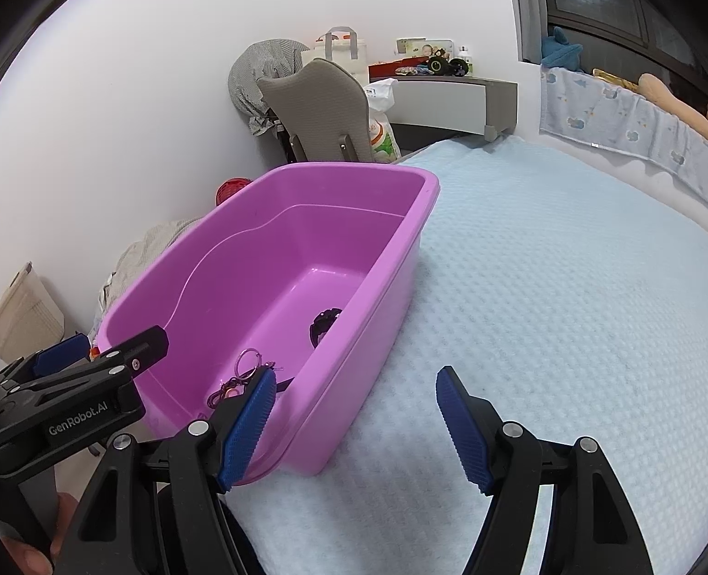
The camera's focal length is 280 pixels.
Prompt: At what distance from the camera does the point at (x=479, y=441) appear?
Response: 2.6 in.

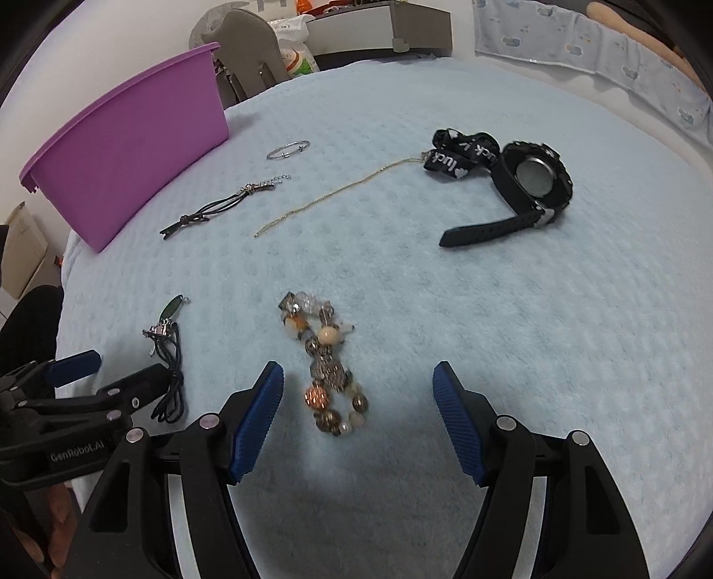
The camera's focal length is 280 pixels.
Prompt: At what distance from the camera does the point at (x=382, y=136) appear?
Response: 10.5 in.

